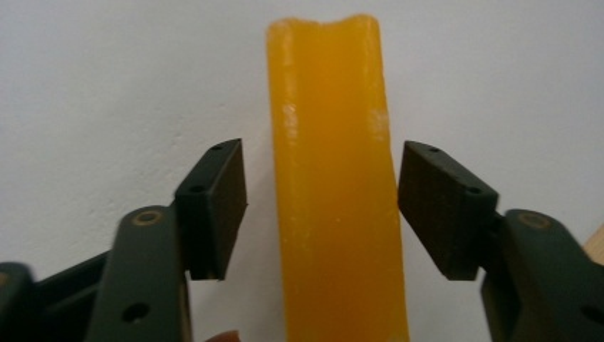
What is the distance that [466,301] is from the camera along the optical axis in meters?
0.138

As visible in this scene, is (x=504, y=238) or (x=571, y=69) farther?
(x=571, y=69)

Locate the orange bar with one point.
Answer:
[335,193]

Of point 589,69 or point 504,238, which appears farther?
point 589,69

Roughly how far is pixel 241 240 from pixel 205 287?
0.025 m

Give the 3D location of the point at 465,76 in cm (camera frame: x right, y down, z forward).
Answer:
(8.0, -4.6, 15.0)

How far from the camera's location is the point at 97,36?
0.144m

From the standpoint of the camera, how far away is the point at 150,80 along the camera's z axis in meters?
0.142

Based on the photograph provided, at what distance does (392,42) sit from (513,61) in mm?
61

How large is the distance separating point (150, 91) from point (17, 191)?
0.234ft

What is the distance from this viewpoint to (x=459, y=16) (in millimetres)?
153

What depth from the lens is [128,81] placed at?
0.142m

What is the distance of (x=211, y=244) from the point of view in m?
0.076

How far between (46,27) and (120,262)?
5.71 inches

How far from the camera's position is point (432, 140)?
14.6cm

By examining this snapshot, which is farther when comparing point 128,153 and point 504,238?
point 128,153

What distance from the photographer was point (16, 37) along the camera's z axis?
14.2 centimetres

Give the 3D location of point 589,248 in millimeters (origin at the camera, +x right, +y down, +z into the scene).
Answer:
(134, 36, 143)
